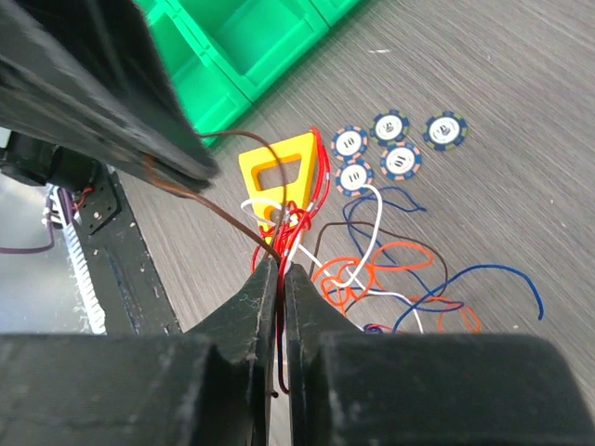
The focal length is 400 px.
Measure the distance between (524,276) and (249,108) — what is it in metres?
0.36

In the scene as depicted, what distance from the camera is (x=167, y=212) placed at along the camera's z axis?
1.730 ft

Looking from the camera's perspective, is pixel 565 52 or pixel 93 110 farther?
pixel 565 52

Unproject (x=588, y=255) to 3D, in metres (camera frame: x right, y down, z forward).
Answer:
(0.227, 0.025, 0.316)

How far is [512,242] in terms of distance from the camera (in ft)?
1.12

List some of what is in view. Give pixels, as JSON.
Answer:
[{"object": "red wire", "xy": [293, 232]}]

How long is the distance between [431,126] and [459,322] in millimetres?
186

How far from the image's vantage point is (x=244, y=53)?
53.2 cm

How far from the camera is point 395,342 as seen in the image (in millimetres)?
34

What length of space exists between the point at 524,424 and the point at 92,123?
0.14 metres

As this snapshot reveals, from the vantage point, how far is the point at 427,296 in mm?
361

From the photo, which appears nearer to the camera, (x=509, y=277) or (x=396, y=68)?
(x=509, y=277)

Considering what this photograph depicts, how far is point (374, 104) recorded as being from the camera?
431 millimetres

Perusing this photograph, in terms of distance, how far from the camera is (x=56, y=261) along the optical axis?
0.60 meters

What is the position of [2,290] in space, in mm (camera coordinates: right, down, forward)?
(-489, 112, 648)

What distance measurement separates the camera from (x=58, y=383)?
3.1cm

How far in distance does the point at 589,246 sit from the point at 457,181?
11.4 centimetres

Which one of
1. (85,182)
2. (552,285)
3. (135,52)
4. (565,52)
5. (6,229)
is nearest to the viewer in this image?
(135,52)
